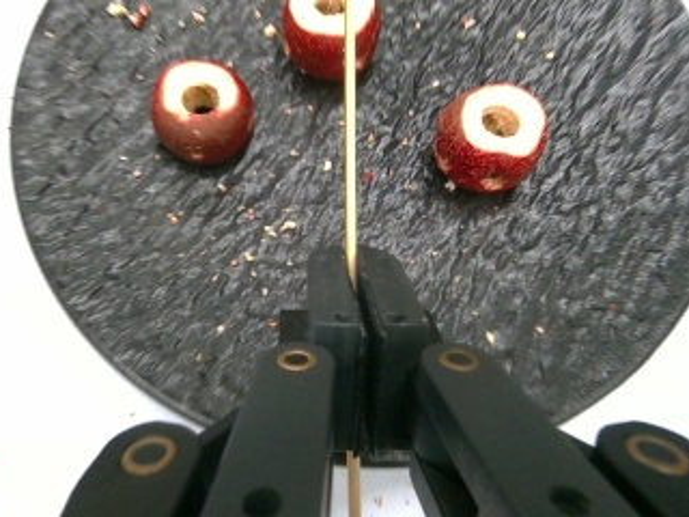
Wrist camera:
**Question:** In normalised coordinates running from -1 at the right edge to +1 at the left edge, is the cored red fruit @ column 203, row 108's horizontal coordinate positive or negative?
[A] positive
[B] negative
**Answer:** [A] positive

**Question:** Suppose the picture is rotated 270 degrees clockwise. Is the cored red fruit @ column 203, row 108 then in the top or bottom half?
[A] top
[B] bottom
**Answer:** [B] bottom

